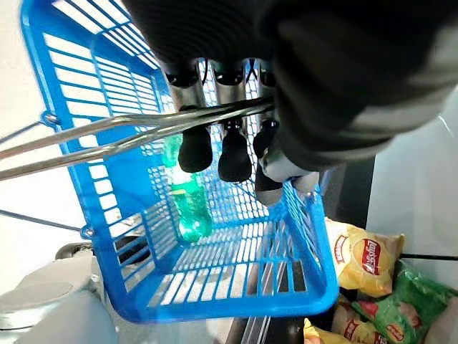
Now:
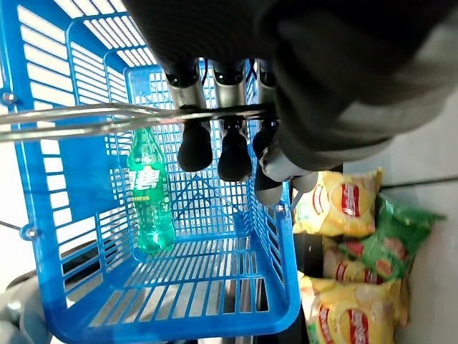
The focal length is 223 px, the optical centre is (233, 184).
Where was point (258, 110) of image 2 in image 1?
moved
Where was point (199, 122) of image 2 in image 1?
moved
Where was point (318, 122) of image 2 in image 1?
on the gripper
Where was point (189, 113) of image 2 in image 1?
moved
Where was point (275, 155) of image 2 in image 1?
on the gripper
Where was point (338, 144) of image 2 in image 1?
on the gripper
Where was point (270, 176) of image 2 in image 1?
on the gripper
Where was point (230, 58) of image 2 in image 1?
on the gripper
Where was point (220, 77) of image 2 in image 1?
on the gripper
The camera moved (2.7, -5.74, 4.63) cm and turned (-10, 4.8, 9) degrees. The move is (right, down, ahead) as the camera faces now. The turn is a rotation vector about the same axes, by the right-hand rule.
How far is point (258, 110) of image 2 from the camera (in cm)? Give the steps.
Same point in image 1: it moved, so can't triangulate
Depth ≈ 12.4 cm
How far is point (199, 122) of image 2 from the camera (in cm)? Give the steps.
Same point in image 1: it moved, so can't triangulate
Depth ≈ 12.2 cm
